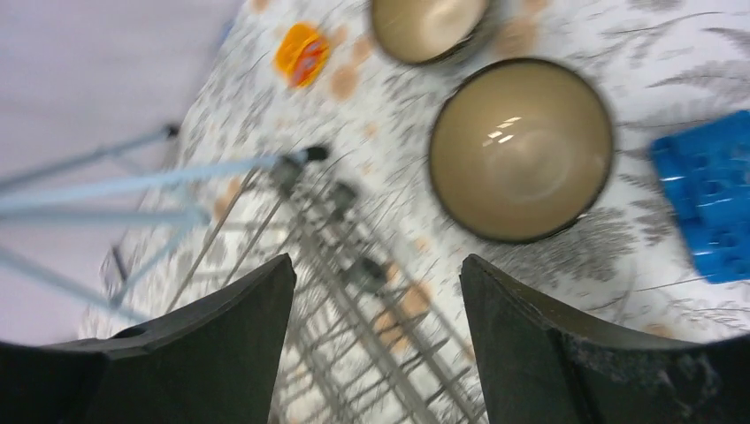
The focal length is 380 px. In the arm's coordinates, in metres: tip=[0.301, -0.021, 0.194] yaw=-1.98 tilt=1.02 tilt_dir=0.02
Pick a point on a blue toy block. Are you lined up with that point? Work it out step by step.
Blue toy block: pixel (701, 155)
Going straight down, the gripper lands at: (488, 244)
Offset right in the image ≈ 0.114 m
Offset up in the image ≈ 0.053 m
Image right, in the arm's axes = (cos(yaw), sin(yaw)) = (cos(-1.98), sin(-1.98)) = (-0.398, -0.917)
Image up, in the arm's axes = (-sin(yaw), cos(yaw)) = (0.917, -0.398)
Move = offset right · image right + offset up · image up = 0.114 · (-0.398, -0.917) + 0.053 · (0.917, -0.398) = (0.003, -0.126) m
New position = tip + move = (0.301, -0.021) + (0.003, -0.126) = (0.304, -0.147) m
Length of the move = √(0.003² + (-0.126)²) = 0.126 m
Lined up (within 0.02 m)? 0.126 ≥ 0.02, so no
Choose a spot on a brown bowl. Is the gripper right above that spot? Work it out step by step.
Brown bowl: pixel (522, 154)
Going straight down, the gripper lands at: (488, 244)
Offset right in the image ≈ 0.008 m
Offset up in the image ≈ 0.068 m
Image right, in the arm's axes = (cos(yaw), sin(yaw)) = (cos(-1.98), sin(-1.98)) = (-0.398, -0.917)
Image up, in the arm's axes = (-sin(yaw), cos(yaw)) = (0.917, -0.398)
Move = offset right · image right + offset up · image up = 0.008 · (-0.398, -0.917) + 0.068 · (0.917, -0.398) = (0.059, -0.034) m
New position = tip + move = (0.301, -0.021) + (0.059, -0.034) = (0.360, -0.055) m
Length of the move = √(0.059² + (-0.034)²) = 0.068 m
Lined up (within 0.02 m)? 0.068 ≥ 0.02, so no
